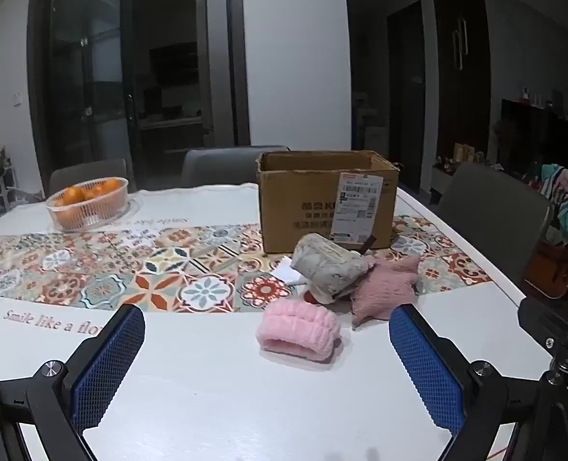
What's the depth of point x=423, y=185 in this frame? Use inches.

~113.4 in

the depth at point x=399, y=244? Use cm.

~54.9 cm

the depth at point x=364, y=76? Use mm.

~3647 mm

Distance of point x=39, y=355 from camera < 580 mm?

yes

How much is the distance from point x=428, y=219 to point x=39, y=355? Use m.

~0.797 m

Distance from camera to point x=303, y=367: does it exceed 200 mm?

yes

